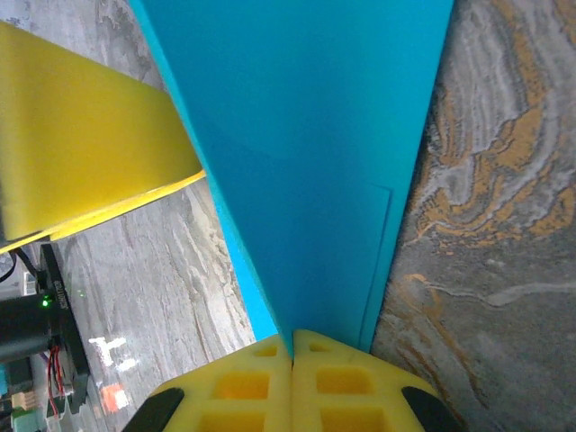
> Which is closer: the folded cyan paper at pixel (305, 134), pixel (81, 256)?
The folded cyan paper at pixel (305, 134).
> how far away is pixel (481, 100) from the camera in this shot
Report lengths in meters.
0.061 m.
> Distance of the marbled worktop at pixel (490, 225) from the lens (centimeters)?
6.1 cm.
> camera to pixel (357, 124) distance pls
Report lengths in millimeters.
72 mm.
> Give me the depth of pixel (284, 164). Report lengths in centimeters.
7.3 cm.
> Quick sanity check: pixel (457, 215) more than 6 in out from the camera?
Nope.
